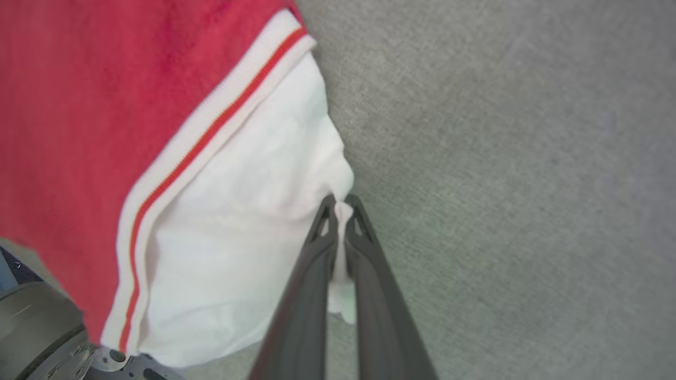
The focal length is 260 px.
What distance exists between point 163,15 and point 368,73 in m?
0.086

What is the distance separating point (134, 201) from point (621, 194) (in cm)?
21.8

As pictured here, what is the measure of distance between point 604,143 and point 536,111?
0.037m

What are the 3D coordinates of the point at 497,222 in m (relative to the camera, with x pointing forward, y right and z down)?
(0.117, 0.073, 0.016)

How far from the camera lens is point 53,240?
0.125m

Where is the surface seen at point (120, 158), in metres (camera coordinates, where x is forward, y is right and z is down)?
(0.108, -0.094, -0.013)

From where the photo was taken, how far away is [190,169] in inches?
4.02

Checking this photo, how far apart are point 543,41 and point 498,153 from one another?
0.051 m

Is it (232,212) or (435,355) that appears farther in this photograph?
(435,355)

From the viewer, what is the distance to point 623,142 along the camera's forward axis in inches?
4.36

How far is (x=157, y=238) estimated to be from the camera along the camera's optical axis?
110mm

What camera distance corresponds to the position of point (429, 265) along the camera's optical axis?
121 millimetres

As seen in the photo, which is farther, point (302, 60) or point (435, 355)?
point (435, 355)

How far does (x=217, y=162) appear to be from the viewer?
102mm

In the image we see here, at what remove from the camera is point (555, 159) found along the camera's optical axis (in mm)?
112

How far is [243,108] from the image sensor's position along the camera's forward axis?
0.326 feet

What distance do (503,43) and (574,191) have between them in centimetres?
7.4

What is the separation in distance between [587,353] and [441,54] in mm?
167

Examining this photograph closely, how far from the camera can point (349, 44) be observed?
0.107 meters

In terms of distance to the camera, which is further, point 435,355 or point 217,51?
point 435,355

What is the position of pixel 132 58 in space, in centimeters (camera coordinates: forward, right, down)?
(10.1, -8.4, -5.3)
